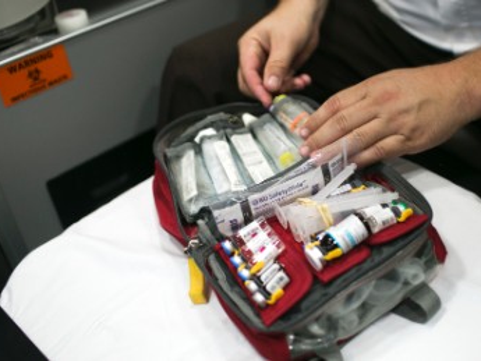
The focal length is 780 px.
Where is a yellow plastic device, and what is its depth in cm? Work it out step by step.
Pixel: (197, 285)
Edge pixels: (190, 257), (202, 303)
Span in the image = sqrt((202 - 190)**2 + (303 - 257)**2) = 48 px
True span ~ 4.8 cm
Depth = focal length * true span / span in the image = 780 * 4.8 / 48 = 78.0 cm
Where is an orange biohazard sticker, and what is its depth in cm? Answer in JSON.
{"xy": [32, 74], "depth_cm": 102.4}
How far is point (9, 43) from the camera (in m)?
1.021
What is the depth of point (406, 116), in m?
0.848
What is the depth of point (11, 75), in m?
1.003
